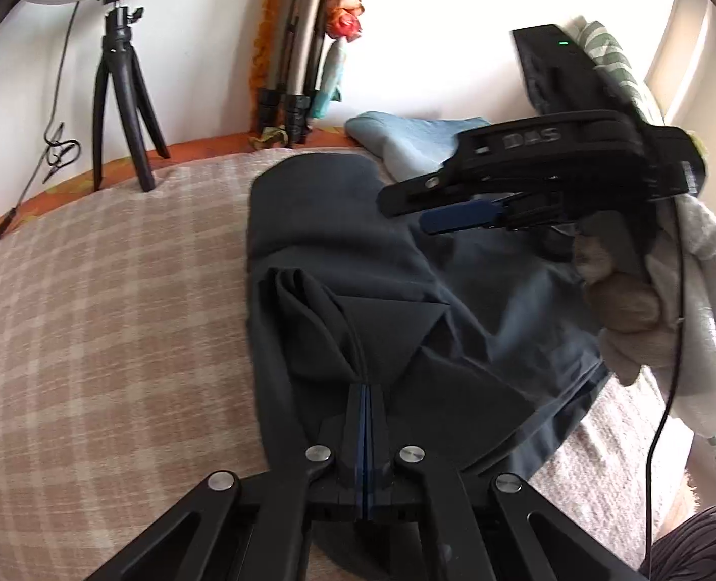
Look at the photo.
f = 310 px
(1) How far does the surface at (215,417) lie from the point of view of this shot?
[a] 0.14 m
[b] 0.30 m
[c] 0.65 m
Solution: [a]
(2) Work out how far the surface at (179,422) is from the surface at (567,466).
[a] 0.13 m
[b] 0.25 m
[c] 0.48 m
[d] 0.94 m
Solution: [b]
(3) So how far is the surface at (515,100) from the surface at (200,142)?
[a] 0.58 m
[b] 2.26 m
[c] 1.43 m
[d] 0.91 m
Solution: [a]
(4) Find the distance between the surface at (200,142) and the camera.
[a] 0.33 m
[b] 0.48 m
[c] 0.70 m
[d] 0.22 m
Solution: [a]
(5) How far into the scene is the surface at (179,422), counting from the camera?
[a] 0.13 m
[b] 0.22 m
[c] 0.37 m
Solution: [a]
(6) Is the surface at (567,466) more than 0.3 m from where the picture was taken?
[a] No
[b] Yes
Solution: [a]
(7) Can you see whether the surface at (189,304) or the surface at (515,100) is farther from the camera?
[a] the surface at (515,100)
[b] the surface at (189,304)
Solution: [a]
